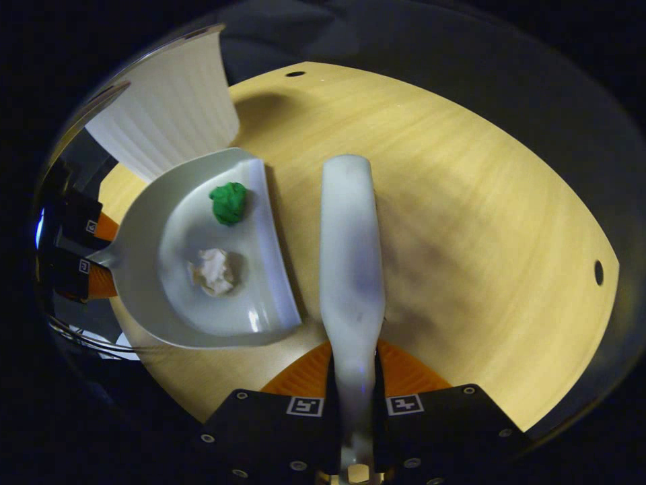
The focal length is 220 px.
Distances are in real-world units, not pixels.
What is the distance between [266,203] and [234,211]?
3.6cm

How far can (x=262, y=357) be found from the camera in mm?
174

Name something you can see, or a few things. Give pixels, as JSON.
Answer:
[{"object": "broom", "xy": [351, 269]}]

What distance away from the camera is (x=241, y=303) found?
0.641 ft

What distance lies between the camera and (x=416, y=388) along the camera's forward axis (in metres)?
0.07

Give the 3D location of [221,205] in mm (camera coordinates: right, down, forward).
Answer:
(-107, -44, 204)

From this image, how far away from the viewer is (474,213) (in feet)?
0.62

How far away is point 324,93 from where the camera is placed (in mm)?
293

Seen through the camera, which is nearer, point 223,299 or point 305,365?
point 305,365

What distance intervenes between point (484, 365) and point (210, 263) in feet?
0.99

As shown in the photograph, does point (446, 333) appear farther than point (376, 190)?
No

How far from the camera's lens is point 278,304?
0.626 feet

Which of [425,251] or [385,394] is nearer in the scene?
[385,394]

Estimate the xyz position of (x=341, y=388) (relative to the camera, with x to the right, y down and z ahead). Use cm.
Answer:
(0.7, 8.4, 8.6)

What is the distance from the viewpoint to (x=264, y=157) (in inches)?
9.80

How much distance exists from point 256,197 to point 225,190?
1.45 inches

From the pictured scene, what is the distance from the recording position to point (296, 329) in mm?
179

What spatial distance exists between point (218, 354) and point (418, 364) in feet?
0.64
